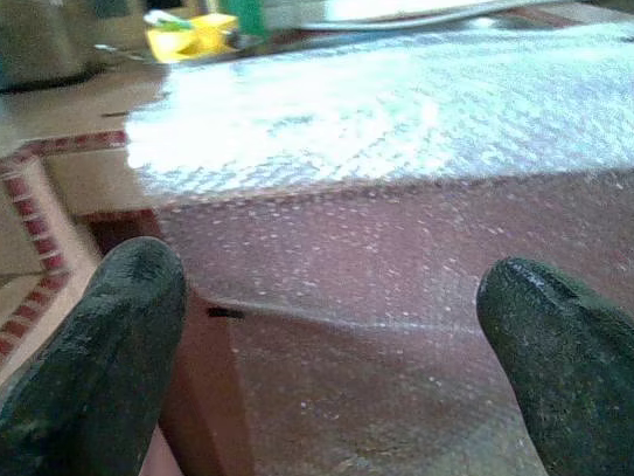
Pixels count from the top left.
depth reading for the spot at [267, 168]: 39.2 cm.
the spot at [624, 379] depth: 6.2 cm.
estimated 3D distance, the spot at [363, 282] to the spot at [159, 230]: 20.8 cm.
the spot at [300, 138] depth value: 38.4 cm.
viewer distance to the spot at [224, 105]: 40.0 cm.
